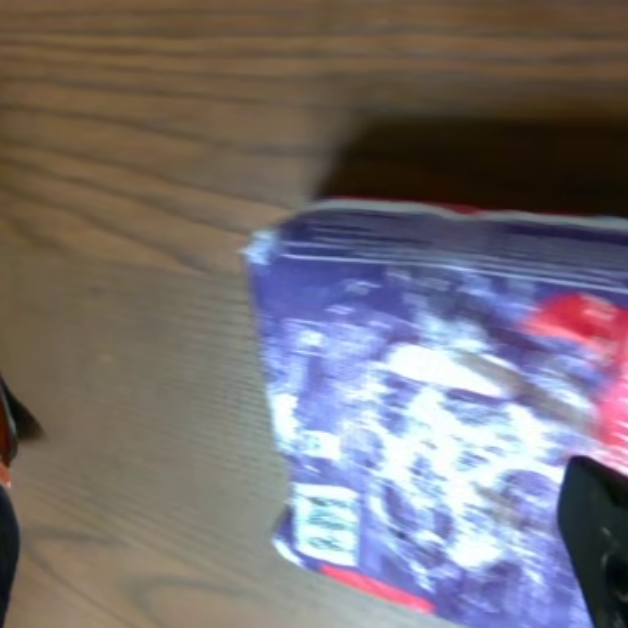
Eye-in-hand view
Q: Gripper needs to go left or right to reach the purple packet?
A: right
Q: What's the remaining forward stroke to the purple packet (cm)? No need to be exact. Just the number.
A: 5
